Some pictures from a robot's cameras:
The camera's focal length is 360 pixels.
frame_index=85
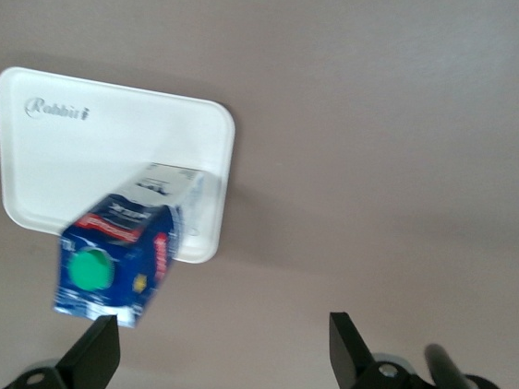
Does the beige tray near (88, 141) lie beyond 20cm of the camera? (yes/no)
Yes.
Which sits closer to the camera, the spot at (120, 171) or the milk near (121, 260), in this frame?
The milk near (121, 260).
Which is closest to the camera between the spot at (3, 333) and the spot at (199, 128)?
The spot at (199, 128).
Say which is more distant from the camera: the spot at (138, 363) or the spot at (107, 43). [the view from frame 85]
The spot at (138, 363).
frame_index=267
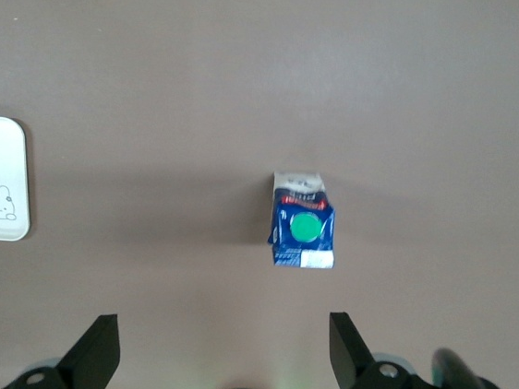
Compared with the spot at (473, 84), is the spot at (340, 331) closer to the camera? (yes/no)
Yes.
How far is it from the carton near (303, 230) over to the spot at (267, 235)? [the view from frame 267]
Approx. 21.4cm.
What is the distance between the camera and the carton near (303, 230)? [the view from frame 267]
Approx. 41.9cm.
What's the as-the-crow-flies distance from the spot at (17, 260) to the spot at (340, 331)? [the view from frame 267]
Approx. 70.6cm.
